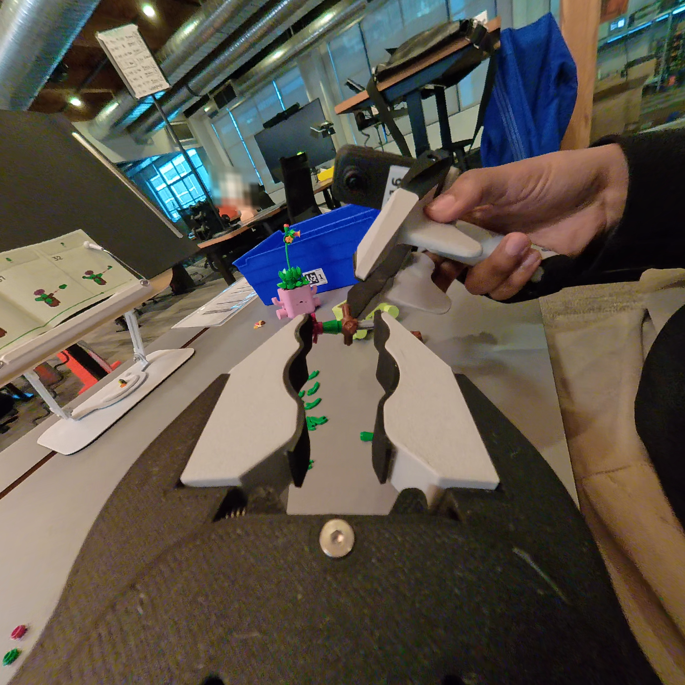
Measured point to point, the blue bin at pixel x=326, y=244 and the surface at x=5, y=392 are 450.2 cm apart.
The estimated depth of the grey table at pixel x=482, y=370 from the camera is 24.7 cm.
Seen from the camera, the instruction booklet at pixel x=55, y=282 lies at a depth of 37.3 cm.
Of the small lego stem at pixel x=331, y=326 and the surface at x=100, y=385, the one in front from the camera's view is the small lego stem at pixel x=331, y=326.
From the viewpoint of this photo, the surface at x=5, y=392 is 309.2 cm away.
The difference in camera distance, the surface at x=428, y=2 minus the surface at x=420, y=160, is 469.6 cm.
Seen from the camera, the finished pink pot plant at pixel x=296, y=301 lies at a depth of 45.3 cm.
